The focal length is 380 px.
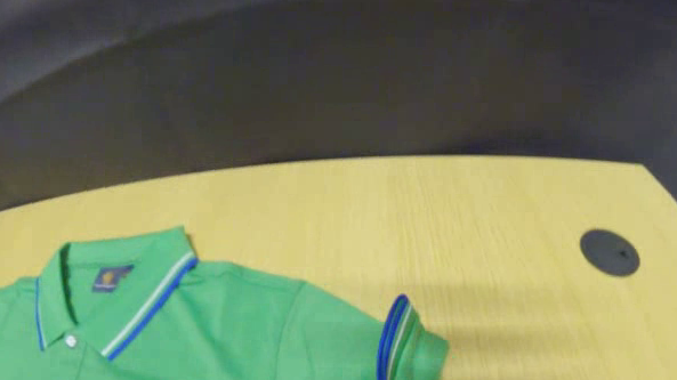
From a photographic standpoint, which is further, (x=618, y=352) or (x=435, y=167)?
(x=435, y=167)

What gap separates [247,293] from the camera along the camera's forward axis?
0.762ft

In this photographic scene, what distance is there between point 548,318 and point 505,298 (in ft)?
0.11

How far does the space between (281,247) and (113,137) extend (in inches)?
10.16

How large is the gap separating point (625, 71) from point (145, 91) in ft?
1.53

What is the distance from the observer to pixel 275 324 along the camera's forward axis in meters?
0.21

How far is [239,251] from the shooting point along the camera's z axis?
0.28m

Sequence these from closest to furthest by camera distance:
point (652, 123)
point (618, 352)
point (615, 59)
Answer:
point (618, 352) < point (615, 59) < point (652, 123)

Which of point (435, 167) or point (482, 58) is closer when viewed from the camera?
point (482, 58)

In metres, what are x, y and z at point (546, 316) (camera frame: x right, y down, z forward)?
(0.130, 0.085, 0.189)

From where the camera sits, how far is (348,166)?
366mm

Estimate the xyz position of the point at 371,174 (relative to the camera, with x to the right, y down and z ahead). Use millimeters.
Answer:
(31, -18, 350)

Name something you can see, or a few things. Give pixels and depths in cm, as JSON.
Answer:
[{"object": "wooden table", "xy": [561, 349], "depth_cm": 16.7}]

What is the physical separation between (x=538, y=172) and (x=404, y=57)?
18.2cm

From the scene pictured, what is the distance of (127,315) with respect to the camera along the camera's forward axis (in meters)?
0.22

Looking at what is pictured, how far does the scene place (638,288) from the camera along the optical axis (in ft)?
0.64

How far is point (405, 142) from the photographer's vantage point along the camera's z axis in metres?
0.36

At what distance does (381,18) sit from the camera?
274 millimetres
